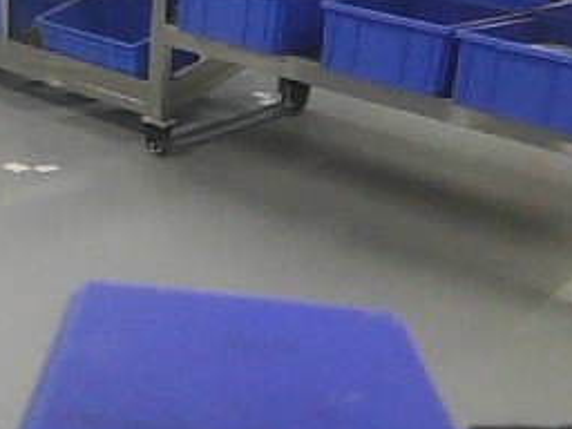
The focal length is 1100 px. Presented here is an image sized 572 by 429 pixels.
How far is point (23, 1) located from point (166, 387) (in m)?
3.60

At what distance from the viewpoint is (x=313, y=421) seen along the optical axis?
99mm

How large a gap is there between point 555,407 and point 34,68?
2019mm

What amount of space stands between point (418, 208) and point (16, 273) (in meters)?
1.11

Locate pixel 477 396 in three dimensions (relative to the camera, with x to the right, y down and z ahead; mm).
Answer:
(359, 344, 2120)

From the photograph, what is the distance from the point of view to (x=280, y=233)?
2716 millimetres

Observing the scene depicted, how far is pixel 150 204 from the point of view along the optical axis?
2.81 metres

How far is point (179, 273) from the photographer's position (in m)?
2.46

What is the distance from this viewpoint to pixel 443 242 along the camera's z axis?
2.77 metres

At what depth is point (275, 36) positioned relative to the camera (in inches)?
110.25

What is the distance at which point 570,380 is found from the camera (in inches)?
86.94

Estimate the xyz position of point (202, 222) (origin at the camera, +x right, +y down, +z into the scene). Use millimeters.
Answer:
(-210, 19, 2738)

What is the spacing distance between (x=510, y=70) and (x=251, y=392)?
2.44m

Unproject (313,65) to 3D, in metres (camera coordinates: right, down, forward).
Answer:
(0.068, -0.373, 2.764)

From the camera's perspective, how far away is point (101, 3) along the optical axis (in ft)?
11.51

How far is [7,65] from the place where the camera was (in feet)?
11.49

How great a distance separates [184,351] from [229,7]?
2815 millimetres
